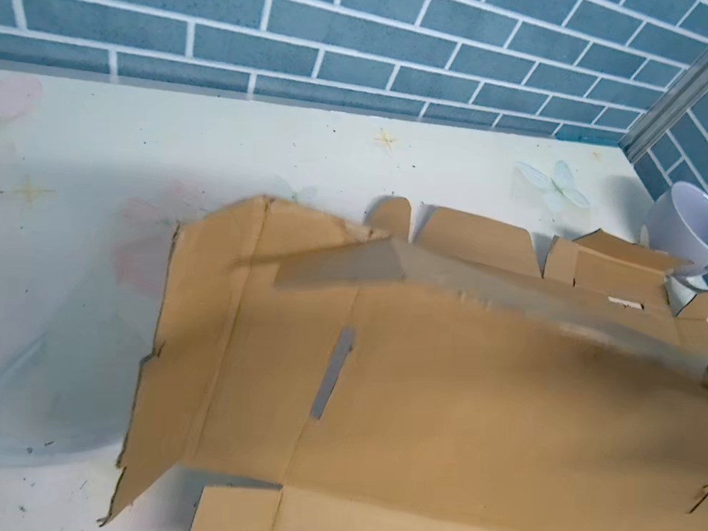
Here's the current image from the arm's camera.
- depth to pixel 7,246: 35.7 centimetres
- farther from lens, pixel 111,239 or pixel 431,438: pixel 111,239
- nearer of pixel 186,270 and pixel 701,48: pixel 186,270
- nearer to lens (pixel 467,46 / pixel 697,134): pixel 467,46
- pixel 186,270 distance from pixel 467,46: 47.7 centimetres
